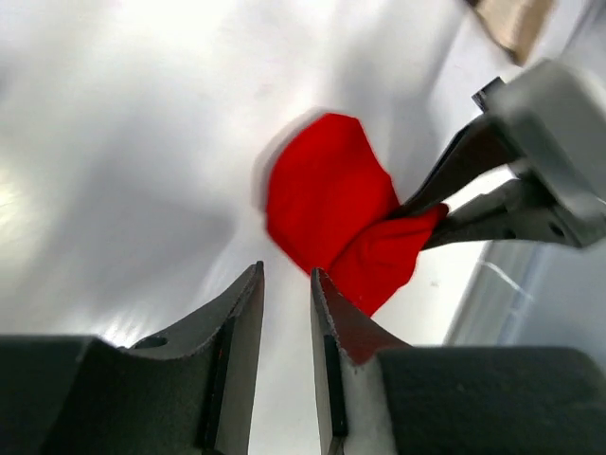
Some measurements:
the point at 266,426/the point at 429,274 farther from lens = the point at 429,274
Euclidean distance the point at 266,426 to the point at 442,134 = 0.231 m
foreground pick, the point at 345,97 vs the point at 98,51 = the point at 98,51
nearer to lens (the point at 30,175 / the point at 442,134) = the point at 30,175
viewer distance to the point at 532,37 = 0.305 m
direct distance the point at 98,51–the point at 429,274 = 0.250 m
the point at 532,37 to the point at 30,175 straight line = 0.367 m
